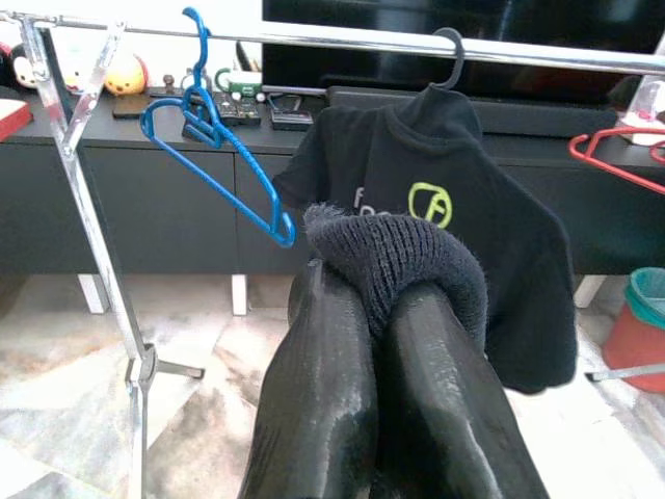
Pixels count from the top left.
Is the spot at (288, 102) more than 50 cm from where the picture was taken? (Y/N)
Y
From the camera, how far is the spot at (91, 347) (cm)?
109.3 cm
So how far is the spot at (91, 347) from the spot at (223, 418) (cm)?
41.9 cm
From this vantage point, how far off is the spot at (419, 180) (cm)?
53.1 cm
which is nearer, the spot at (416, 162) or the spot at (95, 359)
The spot at (416, 162)
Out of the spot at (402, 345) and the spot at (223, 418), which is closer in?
The spot at (402, 345)
